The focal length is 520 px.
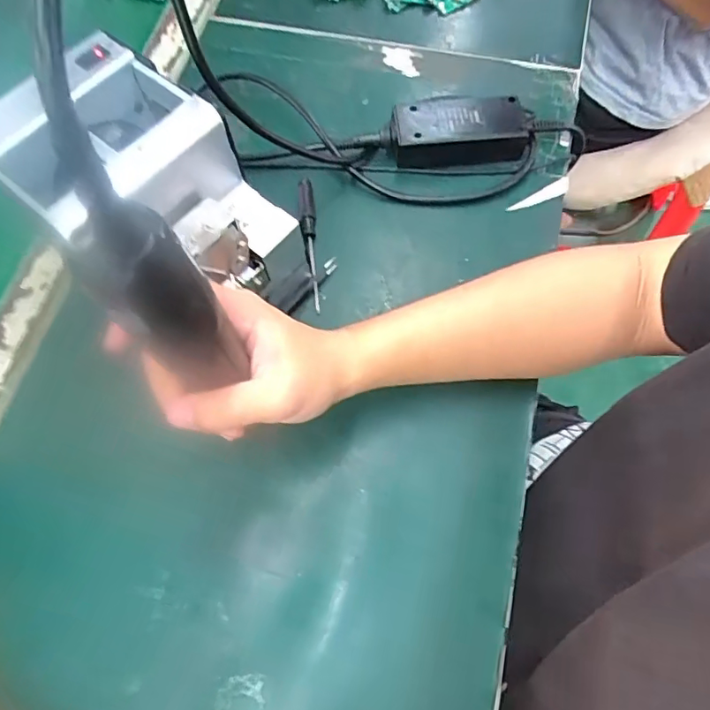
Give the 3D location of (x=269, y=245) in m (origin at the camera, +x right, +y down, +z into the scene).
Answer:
(-0.060, -0.077, 0.367)

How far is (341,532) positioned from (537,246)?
0.941ft

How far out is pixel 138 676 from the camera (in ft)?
1.097

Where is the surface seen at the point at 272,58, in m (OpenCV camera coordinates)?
(-0.087, -0.311, 0.547)

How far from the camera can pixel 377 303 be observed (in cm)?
43.8

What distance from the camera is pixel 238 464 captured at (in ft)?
1.237

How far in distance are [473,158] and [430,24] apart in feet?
0.650

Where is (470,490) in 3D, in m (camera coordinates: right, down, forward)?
(0.083, 0.098, 0.376)

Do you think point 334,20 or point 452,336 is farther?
point 334,20

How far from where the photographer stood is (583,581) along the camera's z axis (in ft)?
1.040

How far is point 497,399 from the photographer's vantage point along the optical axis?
386 millimetres

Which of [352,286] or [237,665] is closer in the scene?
[237,665]

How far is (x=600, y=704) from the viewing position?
0.254m

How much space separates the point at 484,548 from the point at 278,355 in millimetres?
201

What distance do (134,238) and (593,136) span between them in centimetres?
83.8

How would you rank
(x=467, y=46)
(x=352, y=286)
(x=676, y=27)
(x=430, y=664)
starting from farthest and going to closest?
1. (x=676, y=27)
2. (x=467, y=46)
3. (x=352, y=286)
4. (x=430, y=664)

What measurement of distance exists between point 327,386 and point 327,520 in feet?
0.371

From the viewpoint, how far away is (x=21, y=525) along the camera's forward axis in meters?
0.372

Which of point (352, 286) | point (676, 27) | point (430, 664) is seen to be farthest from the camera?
point (676, 27)

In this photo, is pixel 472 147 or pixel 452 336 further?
pixel 472 147

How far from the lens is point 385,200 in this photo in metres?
0.468

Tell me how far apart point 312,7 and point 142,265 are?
529 mm

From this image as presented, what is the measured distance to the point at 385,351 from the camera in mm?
328
